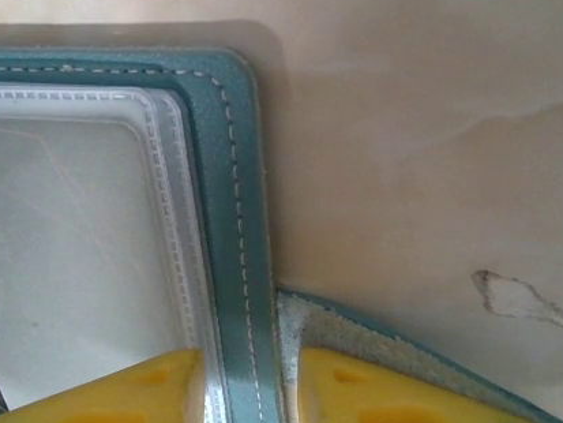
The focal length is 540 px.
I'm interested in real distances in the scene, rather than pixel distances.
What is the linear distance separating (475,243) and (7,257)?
0.299ft

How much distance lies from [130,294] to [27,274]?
25mm

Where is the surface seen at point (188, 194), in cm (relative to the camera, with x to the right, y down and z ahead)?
(-1.5, -0.3, 8.6)

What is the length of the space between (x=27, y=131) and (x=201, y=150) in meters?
0.034

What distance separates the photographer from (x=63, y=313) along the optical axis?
11.4cm

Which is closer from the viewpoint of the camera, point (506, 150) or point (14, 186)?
point (506, 150)

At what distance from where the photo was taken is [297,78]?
0.233 feet

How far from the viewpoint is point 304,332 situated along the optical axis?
0.094 m

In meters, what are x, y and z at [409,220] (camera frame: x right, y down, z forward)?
(0.018, 0.001, 0.077)

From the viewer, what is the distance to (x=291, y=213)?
0.083 m

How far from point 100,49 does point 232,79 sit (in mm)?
22

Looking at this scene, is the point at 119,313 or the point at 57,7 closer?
the point at 57,7

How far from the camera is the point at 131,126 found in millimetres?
83

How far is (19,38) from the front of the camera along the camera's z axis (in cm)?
8.2

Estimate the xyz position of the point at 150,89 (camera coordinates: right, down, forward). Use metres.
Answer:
(-0.019, -0.018, 0.078)

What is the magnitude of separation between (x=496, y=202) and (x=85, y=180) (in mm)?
66

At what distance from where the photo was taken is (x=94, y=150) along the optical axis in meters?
0.088

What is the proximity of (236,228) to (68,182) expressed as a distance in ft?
0.107

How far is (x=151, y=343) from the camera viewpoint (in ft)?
0.359

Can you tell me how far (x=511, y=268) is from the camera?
0.076 meters
